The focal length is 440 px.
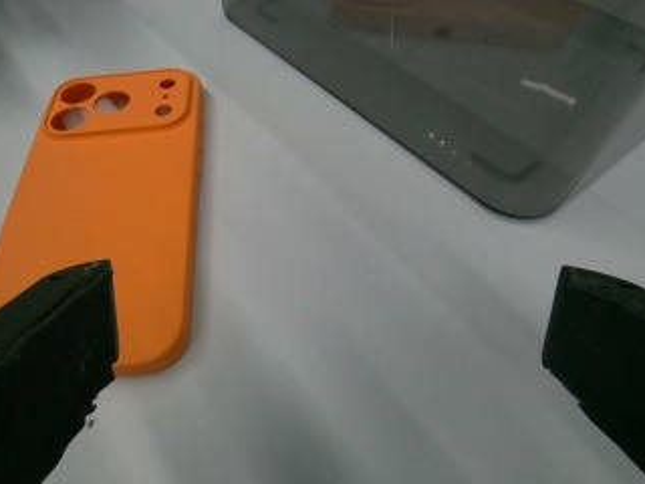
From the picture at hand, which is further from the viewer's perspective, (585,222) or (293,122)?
(293,122)

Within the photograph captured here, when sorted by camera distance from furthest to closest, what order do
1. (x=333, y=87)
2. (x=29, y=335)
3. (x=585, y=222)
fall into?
(x=333, y=87) → (x=585, y=222) → (x=29, y=335)

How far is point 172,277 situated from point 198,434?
0.052 meters

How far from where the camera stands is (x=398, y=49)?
0.239 metres

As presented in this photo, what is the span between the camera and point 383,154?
0.197 meters

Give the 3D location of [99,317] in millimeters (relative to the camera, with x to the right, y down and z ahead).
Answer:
(-39, 13, 74)

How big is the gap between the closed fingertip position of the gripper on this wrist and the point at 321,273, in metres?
0.051

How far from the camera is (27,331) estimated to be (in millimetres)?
59

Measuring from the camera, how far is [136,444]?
0.424 feet

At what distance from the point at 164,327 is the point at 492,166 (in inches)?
5.80

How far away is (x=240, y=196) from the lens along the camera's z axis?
0.184 metres

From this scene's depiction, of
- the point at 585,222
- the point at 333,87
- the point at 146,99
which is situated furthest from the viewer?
the point at 333,87

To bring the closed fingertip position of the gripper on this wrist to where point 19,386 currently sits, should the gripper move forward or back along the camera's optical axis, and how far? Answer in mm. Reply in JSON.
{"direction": "back", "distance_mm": 56}

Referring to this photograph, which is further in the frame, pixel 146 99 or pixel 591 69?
pixel 591 69

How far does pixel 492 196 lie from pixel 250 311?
107 mm

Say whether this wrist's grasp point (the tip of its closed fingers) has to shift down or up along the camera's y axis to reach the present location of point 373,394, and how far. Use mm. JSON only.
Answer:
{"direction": "down", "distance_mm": 41}

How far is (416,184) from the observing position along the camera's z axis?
0.187 metres

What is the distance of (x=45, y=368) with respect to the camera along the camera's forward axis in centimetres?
6.1

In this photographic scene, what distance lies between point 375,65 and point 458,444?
0.597 feet

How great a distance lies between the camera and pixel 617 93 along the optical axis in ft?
0.719

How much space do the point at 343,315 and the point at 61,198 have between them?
0.120 metres

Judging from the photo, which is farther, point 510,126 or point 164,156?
point 510,126

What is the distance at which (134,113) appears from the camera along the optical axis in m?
0.193

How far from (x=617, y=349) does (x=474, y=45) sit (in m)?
0.208

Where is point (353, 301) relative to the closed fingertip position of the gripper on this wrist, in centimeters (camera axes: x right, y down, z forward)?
(1.2, 1.5, 4.5)

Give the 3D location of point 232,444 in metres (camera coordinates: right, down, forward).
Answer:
(-0.027, 0.061, 0.130)

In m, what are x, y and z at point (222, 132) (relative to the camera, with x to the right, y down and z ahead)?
(-0.048, -0.052, 0.205)
